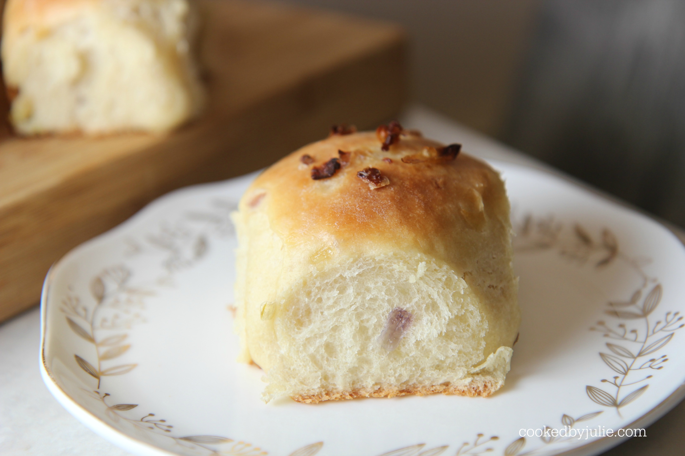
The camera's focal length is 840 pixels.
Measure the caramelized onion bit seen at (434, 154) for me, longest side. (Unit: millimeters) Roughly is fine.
14 mm

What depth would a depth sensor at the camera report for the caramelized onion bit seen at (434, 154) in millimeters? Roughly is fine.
197 mm

